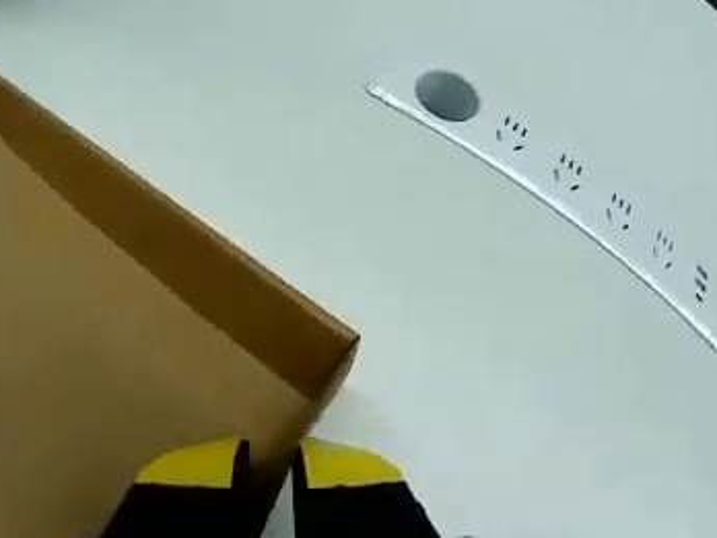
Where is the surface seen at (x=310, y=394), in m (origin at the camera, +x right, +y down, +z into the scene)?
(-0.018, 0.049, 0.163)

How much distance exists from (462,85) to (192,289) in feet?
0.67

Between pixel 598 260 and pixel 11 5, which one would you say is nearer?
pixel 598 260

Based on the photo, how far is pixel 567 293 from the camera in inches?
8.31

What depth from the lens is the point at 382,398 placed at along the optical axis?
18.3cm

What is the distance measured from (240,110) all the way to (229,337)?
133mm

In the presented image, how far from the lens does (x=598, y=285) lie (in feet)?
0.71

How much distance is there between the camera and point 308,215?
0.685 ft

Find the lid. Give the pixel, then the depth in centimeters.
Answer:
(19, 320), 13.7 centimeters

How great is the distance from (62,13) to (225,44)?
168 mm

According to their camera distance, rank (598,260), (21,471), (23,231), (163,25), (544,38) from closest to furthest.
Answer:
1. (21,471)
2. (23,231)
3. (598,260)
4. (163,25)
5. (544,38)

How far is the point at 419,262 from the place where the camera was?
0.678 ft

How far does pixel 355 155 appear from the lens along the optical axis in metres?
0.22

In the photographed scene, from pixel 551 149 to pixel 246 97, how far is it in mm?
187

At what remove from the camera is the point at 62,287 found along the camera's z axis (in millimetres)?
153

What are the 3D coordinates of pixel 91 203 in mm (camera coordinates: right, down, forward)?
(-120, -30, 169)

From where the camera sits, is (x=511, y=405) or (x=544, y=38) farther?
(x=544, y=38)

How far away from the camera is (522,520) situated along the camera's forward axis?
17.0 centimetres
